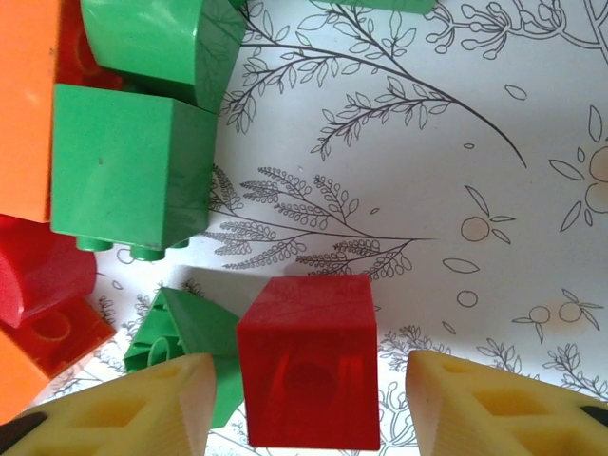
Input: If the wrist camera were remounted upside down, on which side of the green cube near column 134, row 152 would the gripper show up in its photos, right or left?
Output: left
Input: To group a napkin with the green cube near column 134, row 152, which side of the photo, right or left, should it be placed on?
Output: left
Input: If someone looks at a mirrored copy of this photo, which side, left or right, should they search for the orange block near column 45, row 51?
Output: right
